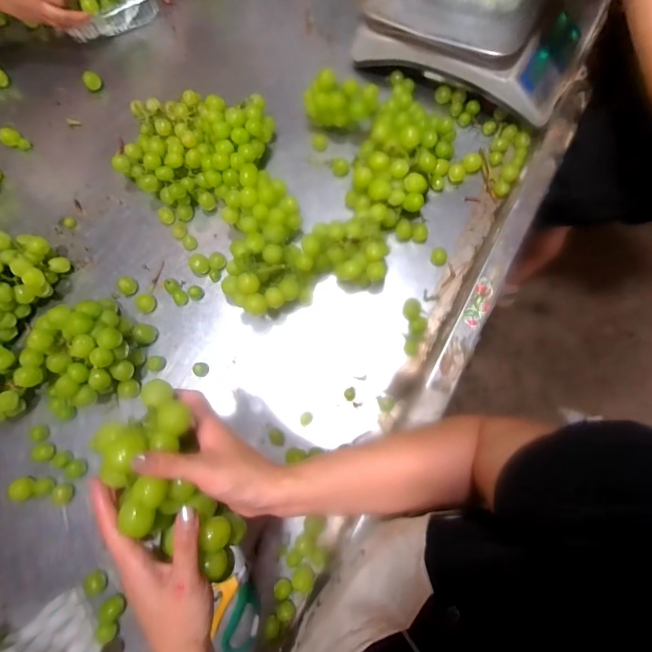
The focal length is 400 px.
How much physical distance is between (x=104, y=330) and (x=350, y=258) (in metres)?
0.341

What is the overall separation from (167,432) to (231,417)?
0.234 metres

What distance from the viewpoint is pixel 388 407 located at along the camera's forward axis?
0.568 metres

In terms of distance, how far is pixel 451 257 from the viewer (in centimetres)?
60.0

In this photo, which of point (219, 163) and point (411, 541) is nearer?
point (411, 541)

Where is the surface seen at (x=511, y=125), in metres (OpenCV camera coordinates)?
(0.299, -0.324, 0.638)

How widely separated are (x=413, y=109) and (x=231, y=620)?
28.89 inches

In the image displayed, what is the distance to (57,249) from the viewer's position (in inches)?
25.14

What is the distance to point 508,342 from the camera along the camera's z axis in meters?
1.373

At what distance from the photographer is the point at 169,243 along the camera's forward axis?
0.625 metres

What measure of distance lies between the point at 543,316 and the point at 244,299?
1.194 metres

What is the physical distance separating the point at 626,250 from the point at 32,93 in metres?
1.657

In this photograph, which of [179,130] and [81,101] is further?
[81,101]

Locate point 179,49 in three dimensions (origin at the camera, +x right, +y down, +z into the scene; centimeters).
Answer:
(-27.7, -52.4, 74.8)

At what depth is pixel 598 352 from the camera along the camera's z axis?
132.2 cm

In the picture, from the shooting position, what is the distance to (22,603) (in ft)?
1.771

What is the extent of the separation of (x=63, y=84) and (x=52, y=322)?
49.3 cm

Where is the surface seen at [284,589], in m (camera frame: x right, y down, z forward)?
(-0.052, 0.331, 0.499)

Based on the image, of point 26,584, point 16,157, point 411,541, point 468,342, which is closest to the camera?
point 411,541

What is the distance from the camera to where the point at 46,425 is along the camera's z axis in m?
0.595

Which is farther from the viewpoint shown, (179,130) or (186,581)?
(179,130)

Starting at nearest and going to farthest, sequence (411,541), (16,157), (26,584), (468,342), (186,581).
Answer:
(411,541) < (186,581) < (468,342) < (26,584) < (16,157)

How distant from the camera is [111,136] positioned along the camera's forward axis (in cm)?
69.0
